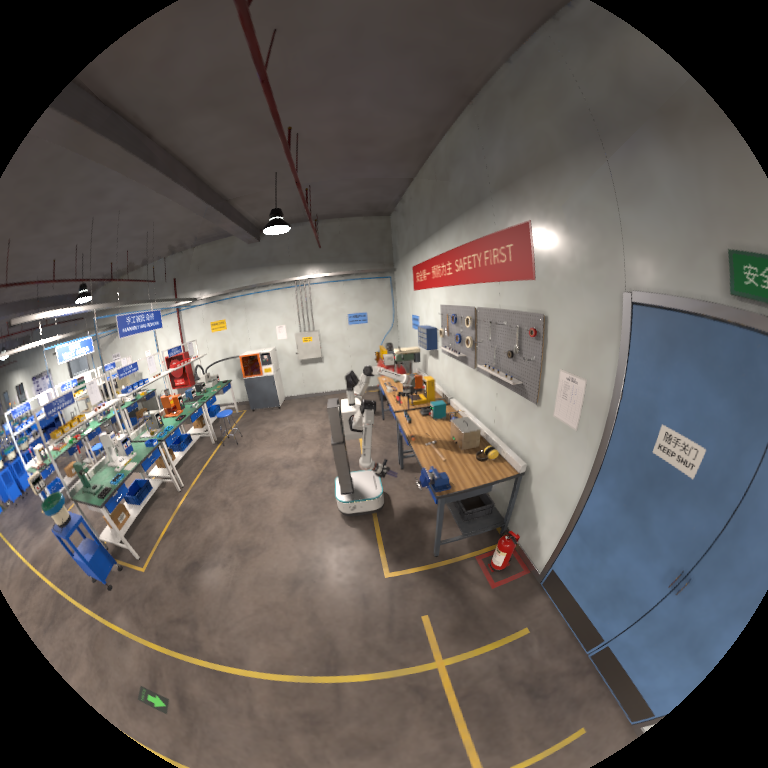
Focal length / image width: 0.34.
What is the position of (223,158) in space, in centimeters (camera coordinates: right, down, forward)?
(-180.8, -254.0, 177.1)

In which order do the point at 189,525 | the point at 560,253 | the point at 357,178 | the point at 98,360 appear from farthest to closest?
1. the point at 98,360
2. the point at 357,178
3. the point at 189,525
4. the point at 560,253

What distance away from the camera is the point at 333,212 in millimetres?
4520

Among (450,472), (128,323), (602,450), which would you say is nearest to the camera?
(602,450)

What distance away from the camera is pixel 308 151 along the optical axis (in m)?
2.137

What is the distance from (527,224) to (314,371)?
5.284m

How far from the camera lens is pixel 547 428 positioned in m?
1.520

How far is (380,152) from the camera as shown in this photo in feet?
7.755

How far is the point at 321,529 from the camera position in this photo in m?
2.320

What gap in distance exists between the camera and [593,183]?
73.4 cm

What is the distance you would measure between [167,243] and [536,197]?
6.276 meters

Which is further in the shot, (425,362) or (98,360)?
(98,360)

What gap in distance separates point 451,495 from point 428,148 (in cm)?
370.6

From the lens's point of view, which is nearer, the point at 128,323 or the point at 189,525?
the point at 189,525

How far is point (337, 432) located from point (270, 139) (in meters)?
3.149

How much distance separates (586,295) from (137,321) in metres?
4.853

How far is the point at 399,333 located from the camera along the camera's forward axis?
19.202 ft

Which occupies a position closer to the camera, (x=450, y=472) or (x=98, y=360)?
(x=450, y=472)

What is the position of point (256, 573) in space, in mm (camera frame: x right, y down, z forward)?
(-1146, 1703, 1732)

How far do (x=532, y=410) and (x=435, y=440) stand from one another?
967mm

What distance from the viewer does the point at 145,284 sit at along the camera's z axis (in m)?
4.401

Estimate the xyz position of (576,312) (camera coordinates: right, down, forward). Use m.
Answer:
(1.070, -0.398, 1.149)

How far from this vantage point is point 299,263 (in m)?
5.112
